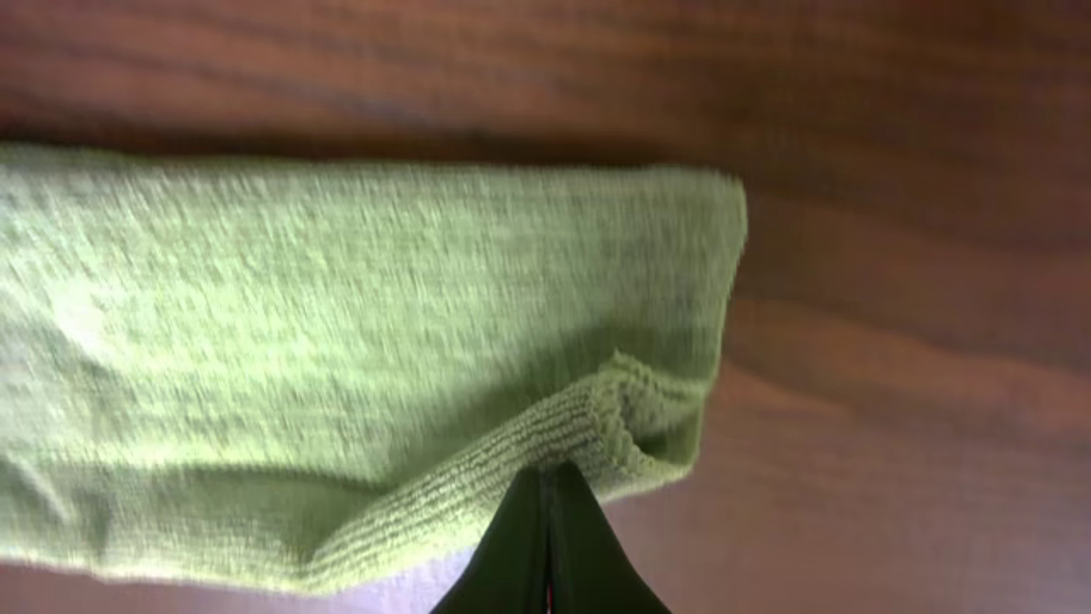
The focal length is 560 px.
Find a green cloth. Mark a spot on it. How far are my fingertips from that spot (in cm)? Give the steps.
Where the fingertips would meet: at (539, 508), depth ≈ 9.5 cm
Green cloth: at (316, 340), depth ≈ 14.0 cm
Ahead = object depth - fingertip depth = 14.0 - 9.5 = 4.5 cm
Right of the fingertips ≈ -5.7 cm
Down from the fingertips ≈ -2.6 cm
Total distance = sqrt(ahead^2 + right^2 + down^2) = sqrt(4.5^2 + (-5.7)^2 + (-2.6)^2) = 7.7 cm
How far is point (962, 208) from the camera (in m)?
0.126
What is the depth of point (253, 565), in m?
0.146
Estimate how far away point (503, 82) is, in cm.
12.9
